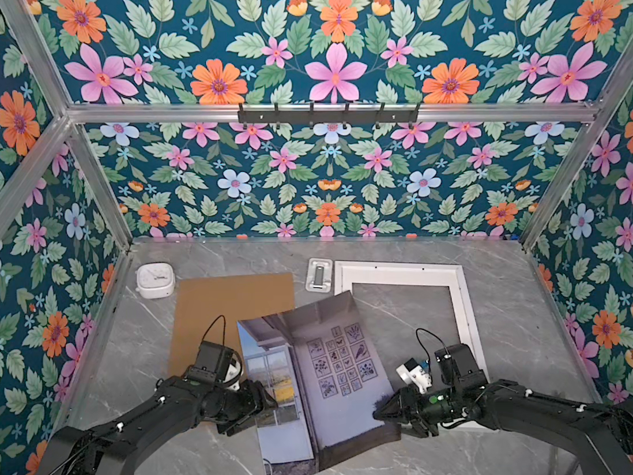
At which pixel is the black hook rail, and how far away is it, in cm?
(275, 115), 92.9 cm
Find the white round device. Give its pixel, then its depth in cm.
(155, 281), 108.7 cm
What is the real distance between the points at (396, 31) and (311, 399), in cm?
76.6
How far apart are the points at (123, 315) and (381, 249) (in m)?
0.718
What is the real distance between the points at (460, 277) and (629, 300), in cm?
35.5
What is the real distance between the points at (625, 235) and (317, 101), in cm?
72.1
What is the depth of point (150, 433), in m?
0.526
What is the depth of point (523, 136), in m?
1.008
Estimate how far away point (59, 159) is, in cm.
95.7
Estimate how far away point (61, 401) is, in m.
0.969
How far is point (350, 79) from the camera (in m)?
0.896
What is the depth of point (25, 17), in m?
0.789
